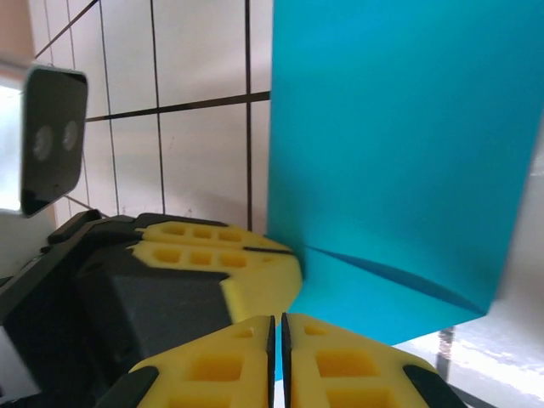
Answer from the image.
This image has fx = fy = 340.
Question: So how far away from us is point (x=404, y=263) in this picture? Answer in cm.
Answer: 11.6 centimeters

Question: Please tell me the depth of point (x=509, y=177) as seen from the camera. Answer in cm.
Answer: 9.0 centimeters

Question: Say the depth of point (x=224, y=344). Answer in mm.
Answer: 72 millimeters

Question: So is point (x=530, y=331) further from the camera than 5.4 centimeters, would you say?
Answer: yes

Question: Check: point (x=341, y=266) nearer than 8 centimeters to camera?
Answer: no

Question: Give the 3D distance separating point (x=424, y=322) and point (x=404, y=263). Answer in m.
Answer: 0.021 meters

